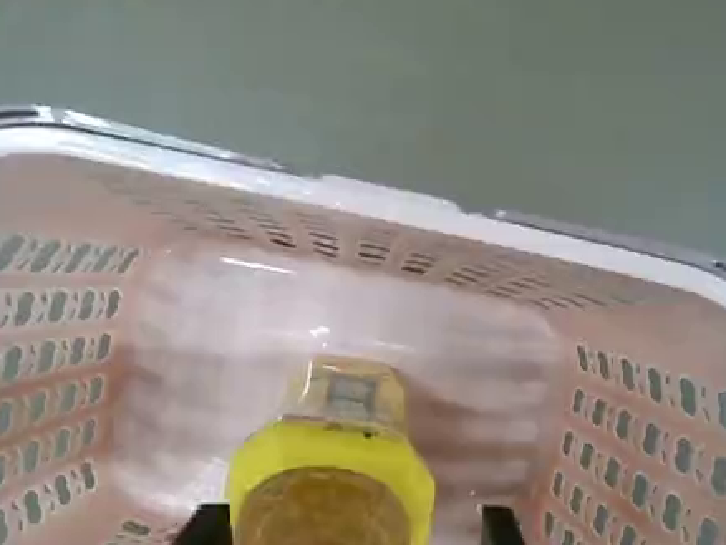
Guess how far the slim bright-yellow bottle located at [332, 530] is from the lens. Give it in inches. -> Depth: 5.9in.
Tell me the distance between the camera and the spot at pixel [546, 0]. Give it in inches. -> The depth is 13.9in.
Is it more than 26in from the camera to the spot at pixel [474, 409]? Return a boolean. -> false
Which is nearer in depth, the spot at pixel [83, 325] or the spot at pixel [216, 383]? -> The spot at pixel [83, 325], it seems.
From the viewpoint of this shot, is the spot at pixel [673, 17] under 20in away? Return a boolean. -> true
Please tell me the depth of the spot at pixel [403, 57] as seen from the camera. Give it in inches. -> The camera is 13.9in from the spot at pixel [403, 57].
